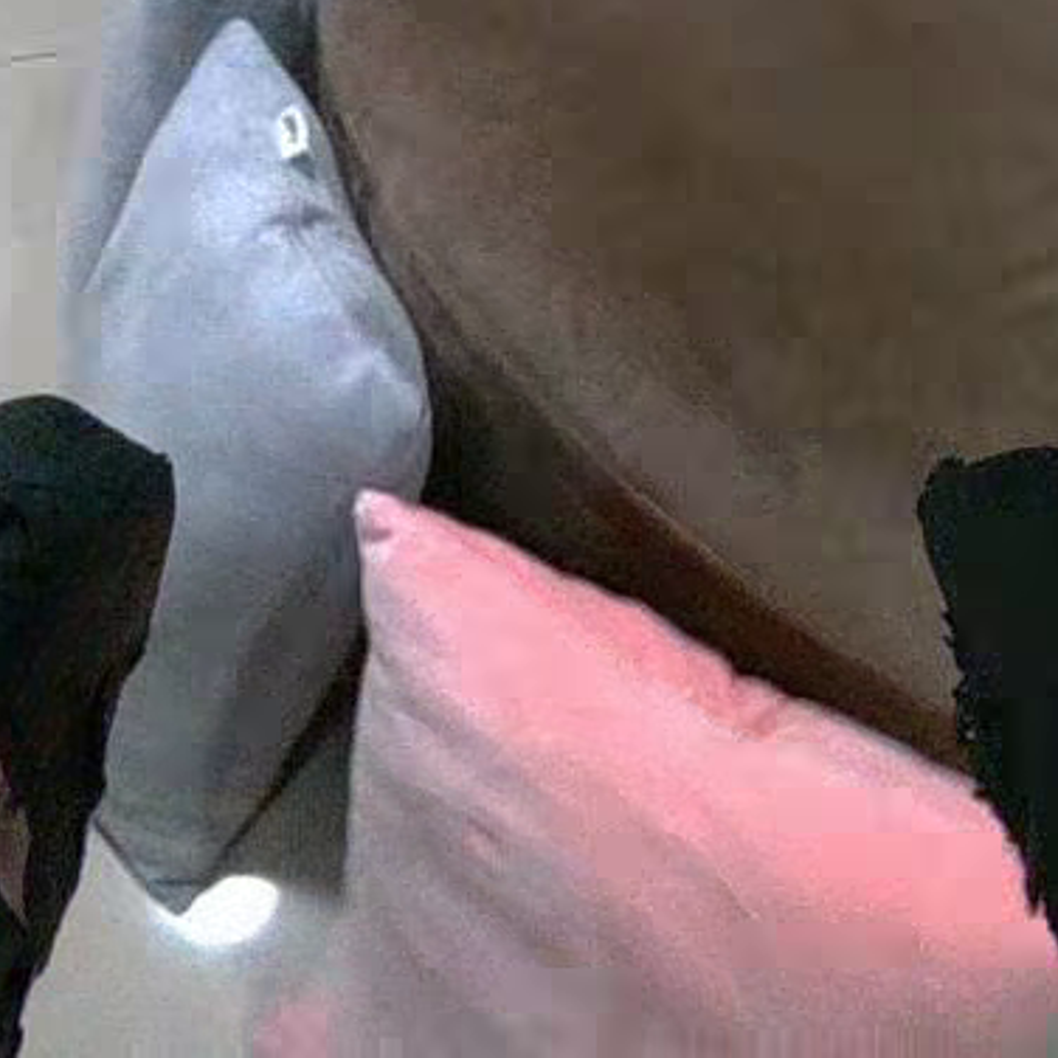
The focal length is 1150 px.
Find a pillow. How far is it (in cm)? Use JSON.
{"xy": [240, 339], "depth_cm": 43.8}
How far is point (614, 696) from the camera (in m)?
0.352
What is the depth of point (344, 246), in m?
0.467
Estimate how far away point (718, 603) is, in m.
0.383
